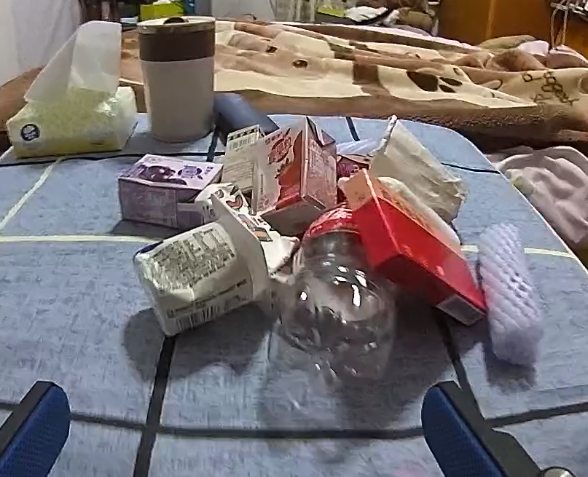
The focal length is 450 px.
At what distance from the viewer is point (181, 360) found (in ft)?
0.732

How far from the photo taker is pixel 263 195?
12.07 inches

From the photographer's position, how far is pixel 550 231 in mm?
363

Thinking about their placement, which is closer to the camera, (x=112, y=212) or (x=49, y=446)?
(x=49, y=446)

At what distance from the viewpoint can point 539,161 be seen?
0.686 meters

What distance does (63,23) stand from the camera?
1937mm

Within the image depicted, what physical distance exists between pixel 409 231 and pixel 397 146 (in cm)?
12.6

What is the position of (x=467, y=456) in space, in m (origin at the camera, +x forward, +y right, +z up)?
(0.086, 0.040, -0.048)

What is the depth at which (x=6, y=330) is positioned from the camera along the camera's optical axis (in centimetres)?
22.3

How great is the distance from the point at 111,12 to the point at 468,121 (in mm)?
2287

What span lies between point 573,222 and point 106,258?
711 millimetres

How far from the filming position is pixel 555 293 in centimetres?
28.9

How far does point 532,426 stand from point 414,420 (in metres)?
0.068

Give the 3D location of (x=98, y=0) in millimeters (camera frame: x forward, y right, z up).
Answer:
(2118, -1076, 1381)

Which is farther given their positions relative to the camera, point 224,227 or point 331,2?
point 331,2

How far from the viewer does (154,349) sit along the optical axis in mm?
227

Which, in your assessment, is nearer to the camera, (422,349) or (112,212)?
(422,349)

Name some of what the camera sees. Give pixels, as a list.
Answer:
- clear bottle (337,312)
